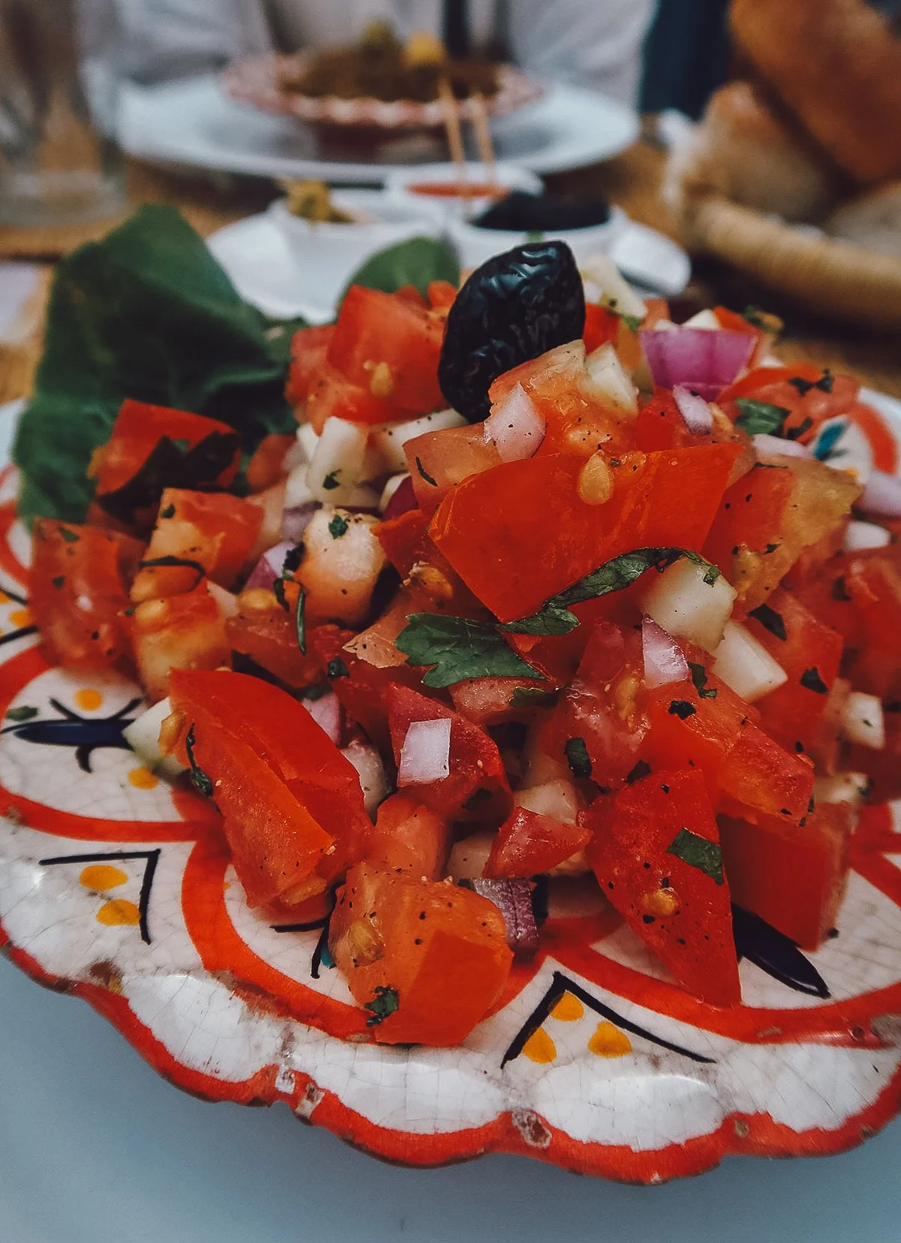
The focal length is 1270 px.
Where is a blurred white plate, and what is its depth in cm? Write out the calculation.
Position in the image: (299, 153)
Edges: (121, 131), (635, 138)
Size in pixels = √((635 − 121)² + (138 − 131)²) = 514 px
Actual size ≈ 25.6 cm
Distance = focal length × actual size ÷ size in pixels = 1270 × 25.6 ÷ 514 = 63.3 cm
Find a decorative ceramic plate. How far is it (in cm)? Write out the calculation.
Position in the image: (363, 110)
Edges: (224, 87), (540, 97)
Size in pixels = √((540 − 224)² + (97 − 87)²) = 316 px
Actual size ≈ 14.6 cm
Distance = focal length × actual size ÷ size in pixels = 1270 × 14.6 ÷ 316 = 58.7 cm
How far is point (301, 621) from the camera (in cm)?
24.0
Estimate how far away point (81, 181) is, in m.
0.521
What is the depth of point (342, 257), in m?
0.431
